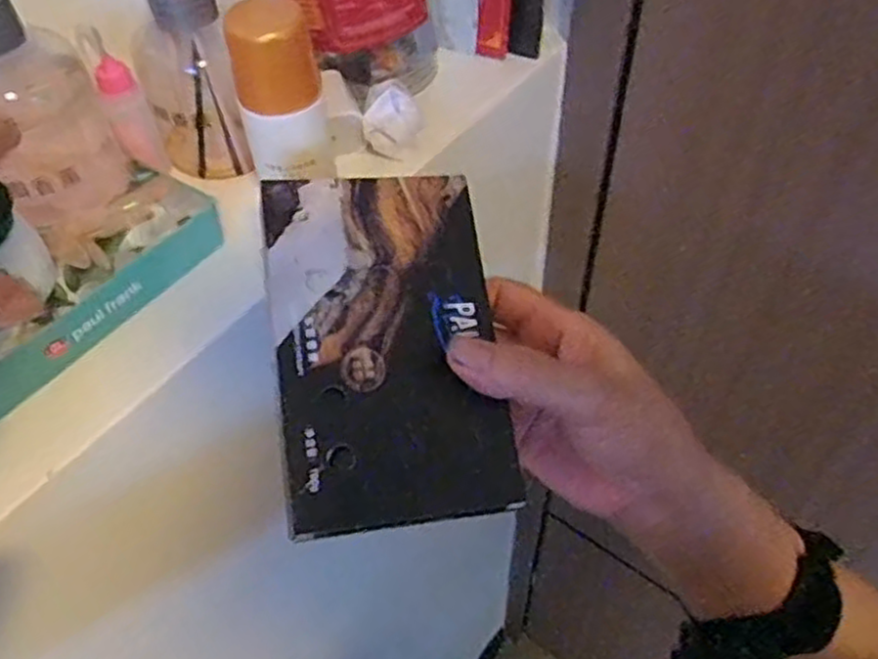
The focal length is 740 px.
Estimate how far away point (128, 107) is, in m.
0.346
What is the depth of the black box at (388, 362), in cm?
28.7
